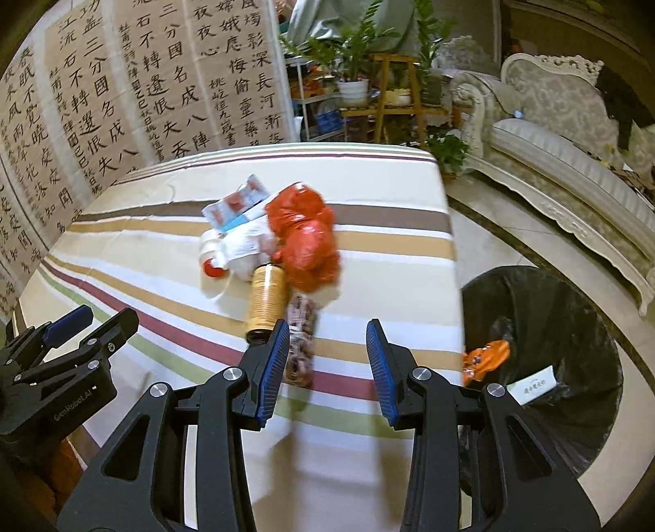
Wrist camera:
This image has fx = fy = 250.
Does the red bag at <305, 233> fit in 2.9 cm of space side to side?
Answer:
no
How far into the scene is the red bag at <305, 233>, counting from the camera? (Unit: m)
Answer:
about 0.172 m
